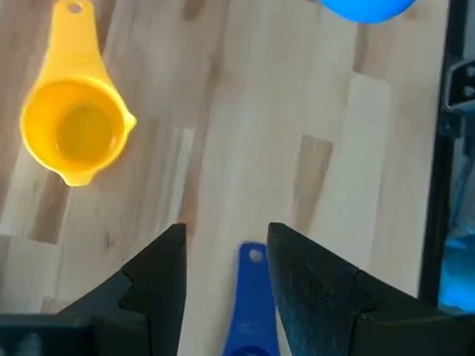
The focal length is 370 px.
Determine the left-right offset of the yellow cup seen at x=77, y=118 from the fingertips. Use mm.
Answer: Left: 107 millimetres.
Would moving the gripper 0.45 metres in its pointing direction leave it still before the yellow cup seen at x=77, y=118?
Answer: No.
